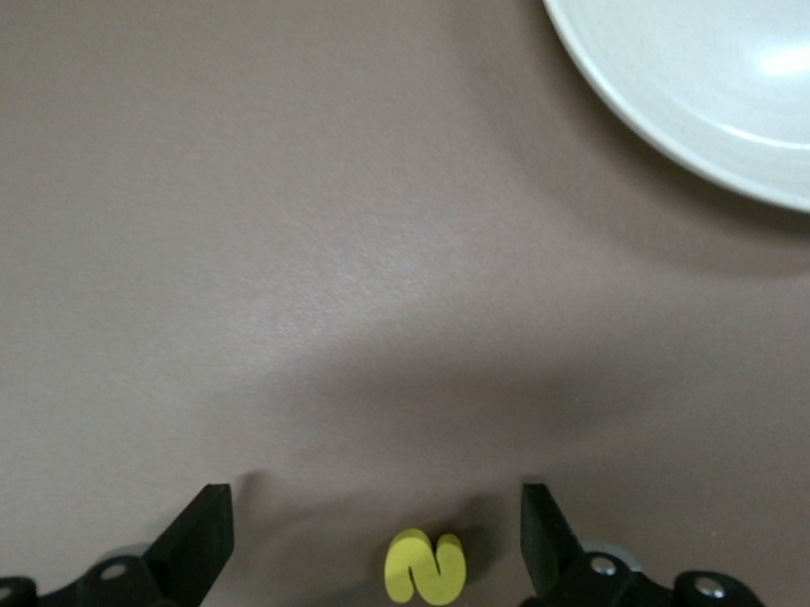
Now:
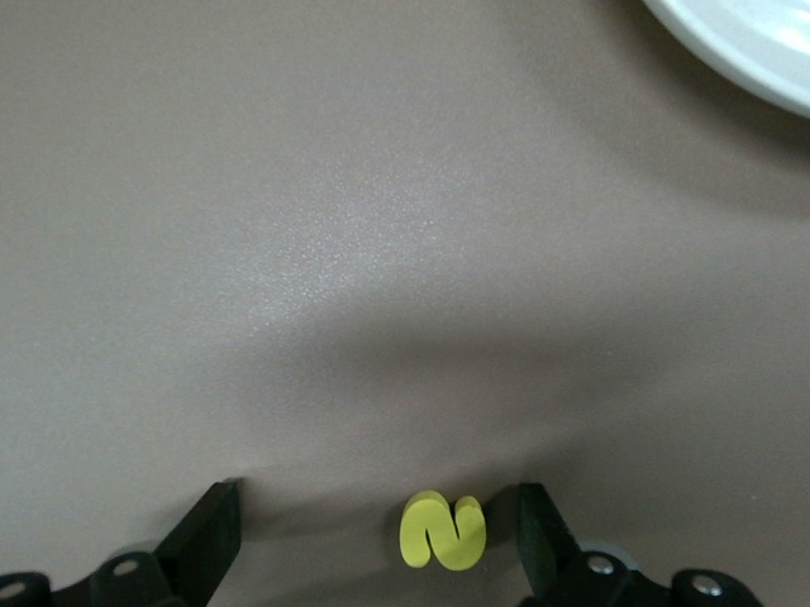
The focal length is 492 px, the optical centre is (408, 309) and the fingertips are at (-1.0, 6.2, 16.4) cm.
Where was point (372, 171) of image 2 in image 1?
[361, 235]
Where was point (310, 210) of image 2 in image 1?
[305, 270]
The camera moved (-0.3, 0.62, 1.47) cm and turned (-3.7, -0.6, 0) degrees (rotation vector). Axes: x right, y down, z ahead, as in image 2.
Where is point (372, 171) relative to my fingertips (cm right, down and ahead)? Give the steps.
In image 1: (361, 235)
Lens distortion: small
With the camera's turn undone = (361, 235) rotated by (3.7, 0.6, 0) degrees = (366, 202)
Parallax in y = 202 - 171 = 31 px
Pixels from centre = 202 - 309 = -107 px
Depth = (focal length · move down - pixels from centre · move ahead) / parallax = (492 · 0.62 - (-107) · 1.47) / 31 = (305.04 - (-157.29)) / 31 = 462.33 / 31 = 14.9 cm
Right of the camera = (x - centre x) · depth / focal length = (372 - 408) · 14.9 / 492 = -1.1 cm
Down from the camera = (y - centre y) · depth / focal length = (171 - 309) · 14.9 / 492 = -4.2 cm
From the fingertips = (right, down, depth) - fingertips = (-1.1, -4.2, 14.9) - (-1.0, 6.2, 16.4) = (-0.1, -10.4, -1.5) cm
If I closed now, would that point be between the fingertips? no
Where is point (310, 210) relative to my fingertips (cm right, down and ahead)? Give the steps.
In image 1: (305, 270)
Lens distortion: small
With the camera's turn undone = (305, 270) rotated by (3.7, 0.6, 0) degrees = (310, 238)
Parallax in y = 238 - 210 = 28 px
Pixels from centre = 238 - 309 = -71 px
Depth = (focal length · move down - pixels from centre · move ahead) / parallax = (492 · 0.62 - (-71) · 1.47) / 28 = (305.04 - (-104.37)) / 28 = 409.41 / 28 = 14.6 cm
Right of the camera = (x - centre x) · depth / focal length = (310 - 408) · 14.6 / 492 = -2.9 cm
Down from the camera = (y - centre y) · depth / focal length = (210 - 309) · 14.6 / 492 = -2.9 cm
From the fingertips = (right, down, depth) - fingertips = (-2.9, -2.9, 14.6) - (-1.0, 6.2, 16.4) = (-1.9, -9.1, -1.8) cm
If I closed now, would that point be between the fingertips? no
